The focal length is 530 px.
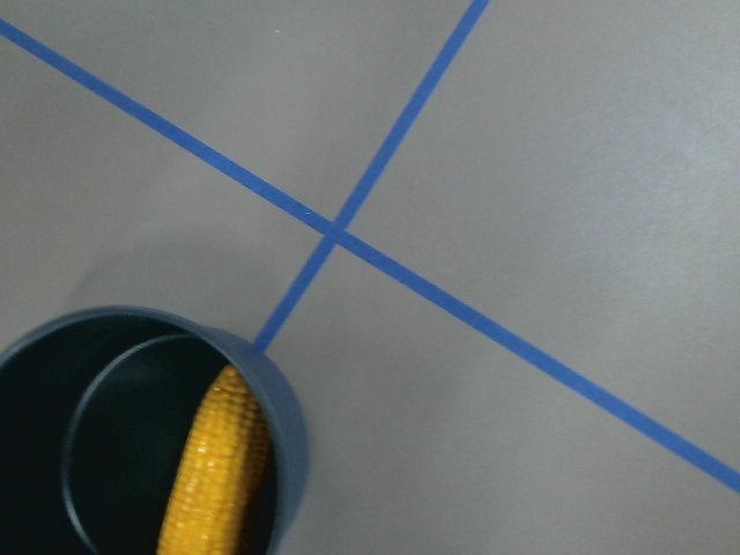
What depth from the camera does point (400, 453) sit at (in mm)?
323

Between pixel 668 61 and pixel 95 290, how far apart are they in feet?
1.317

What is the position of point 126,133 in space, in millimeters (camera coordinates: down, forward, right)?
(-97, 365, -167)

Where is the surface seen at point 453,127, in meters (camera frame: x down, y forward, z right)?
(-0.096, 0.347, 0.054)

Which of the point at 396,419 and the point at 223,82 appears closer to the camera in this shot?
the point at 396,419

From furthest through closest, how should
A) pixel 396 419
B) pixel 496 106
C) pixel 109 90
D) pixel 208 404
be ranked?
1. pixel 109 90
2. pixel 496 106
3. pixel 396 419
4. pixel 208 404

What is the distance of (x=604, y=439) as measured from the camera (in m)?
0.314

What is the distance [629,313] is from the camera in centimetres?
32.3

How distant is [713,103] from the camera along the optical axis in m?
0.336

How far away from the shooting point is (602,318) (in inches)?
12.75

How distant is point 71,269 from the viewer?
355mm

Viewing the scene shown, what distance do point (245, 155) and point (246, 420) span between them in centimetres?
17.1

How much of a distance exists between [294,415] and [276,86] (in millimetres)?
217

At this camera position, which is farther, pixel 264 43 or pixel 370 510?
pixel 264 43

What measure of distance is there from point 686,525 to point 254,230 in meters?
0.313

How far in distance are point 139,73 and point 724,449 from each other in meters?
0.443

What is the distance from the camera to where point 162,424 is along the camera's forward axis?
1.089 ft

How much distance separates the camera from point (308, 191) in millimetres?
350

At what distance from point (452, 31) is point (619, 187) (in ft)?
0.491

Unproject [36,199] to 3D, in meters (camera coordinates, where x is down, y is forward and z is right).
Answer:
(-0.052, 0.364, -0.228)

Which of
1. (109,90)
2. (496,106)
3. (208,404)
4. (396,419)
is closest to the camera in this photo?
(208,404)

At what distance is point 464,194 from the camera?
34.1cm
